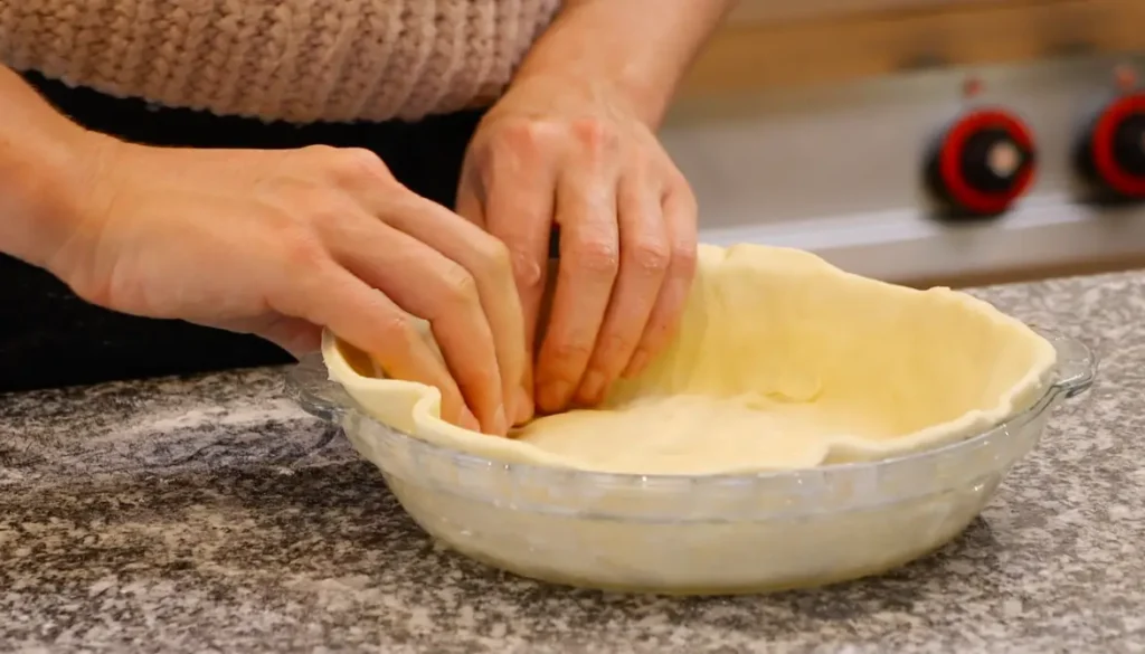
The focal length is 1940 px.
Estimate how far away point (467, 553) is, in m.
0.621
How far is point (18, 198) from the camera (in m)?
0.661
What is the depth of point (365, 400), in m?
0.614
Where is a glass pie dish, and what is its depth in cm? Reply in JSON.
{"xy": [699, 506], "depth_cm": 56.1}
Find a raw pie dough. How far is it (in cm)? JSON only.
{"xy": [764, 377], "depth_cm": 75.9}
